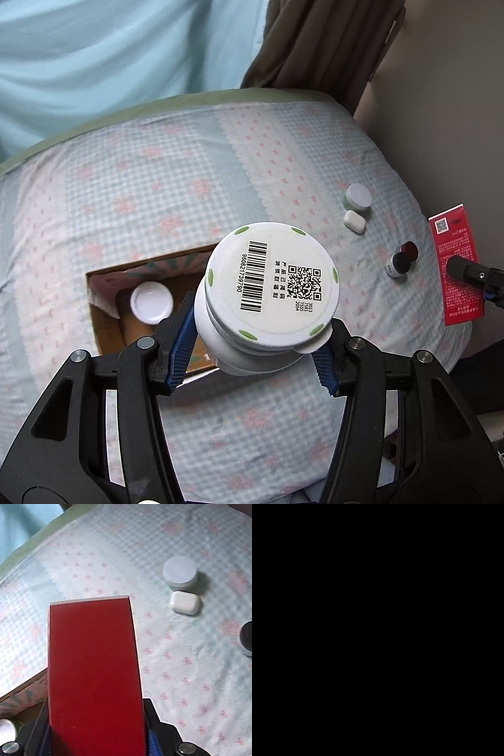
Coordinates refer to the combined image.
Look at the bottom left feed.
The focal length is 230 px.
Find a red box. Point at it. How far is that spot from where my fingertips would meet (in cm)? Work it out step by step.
Where the fingertips would meet: at (98, 709), depth ≈ 12.9 cm
Red box: at (96, 708), depth ≈ 9.3 cm
Forward = object depth - fingertip depth = 9.3 - 12.9 = -3.6 cm
Right of the fingertips ≈ -0.1 cm
Down from the fingertips ≈ -1.1 cm
Distance = sqrt(forward^2 + right^2 + down^2) = sqrt((-3.6)^2 + (-0.1)^2 + (-1.1)^2) = 3.8 cm
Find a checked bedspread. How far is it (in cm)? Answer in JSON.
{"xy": [245, 720], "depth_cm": 32.0}
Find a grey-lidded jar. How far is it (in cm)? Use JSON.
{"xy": [179, 573], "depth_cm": 41.4}
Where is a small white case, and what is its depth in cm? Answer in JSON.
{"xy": [185, 602], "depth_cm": 41.6}
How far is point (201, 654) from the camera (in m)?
0.393
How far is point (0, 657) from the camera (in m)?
0.592
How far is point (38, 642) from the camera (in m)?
0.551
